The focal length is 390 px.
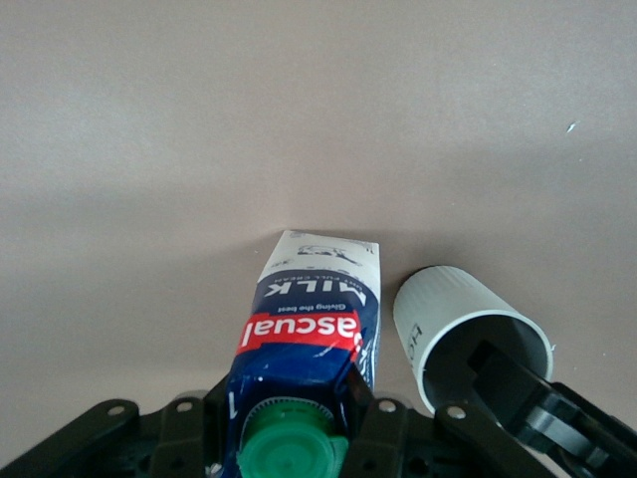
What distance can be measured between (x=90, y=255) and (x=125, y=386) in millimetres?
122

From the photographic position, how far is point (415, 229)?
305 millimetres

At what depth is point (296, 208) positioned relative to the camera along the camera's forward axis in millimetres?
301

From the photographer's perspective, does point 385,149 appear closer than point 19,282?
Yes

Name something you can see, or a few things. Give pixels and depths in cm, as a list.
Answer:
- cup [448, 310]: 23.6 cm
- blue milk carton [310, 319]: 14.4 cm

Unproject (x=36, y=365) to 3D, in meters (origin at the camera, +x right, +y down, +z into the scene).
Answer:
(-0.250, 0.108, 0.335)

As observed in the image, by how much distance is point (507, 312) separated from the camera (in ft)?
0.72

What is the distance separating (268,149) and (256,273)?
0.10 m

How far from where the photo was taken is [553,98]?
0.28 m

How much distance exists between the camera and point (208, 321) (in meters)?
0.33

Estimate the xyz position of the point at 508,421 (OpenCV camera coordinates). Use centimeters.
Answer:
(9.4, 9.0, 19.3)

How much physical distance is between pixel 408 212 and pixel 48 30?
29.1cm

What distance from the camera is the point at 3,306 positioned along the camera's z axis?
32.2 centimetres

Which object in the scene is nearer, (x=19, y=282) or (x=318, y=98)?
(x=318, y=98)

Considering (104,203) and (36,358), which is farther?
(36,358)

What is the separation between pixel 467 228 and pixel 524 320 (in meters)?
0.10

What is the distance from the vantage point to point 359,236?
30.6 centimetres

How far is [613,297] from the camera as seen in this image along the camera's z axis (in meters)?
0.32
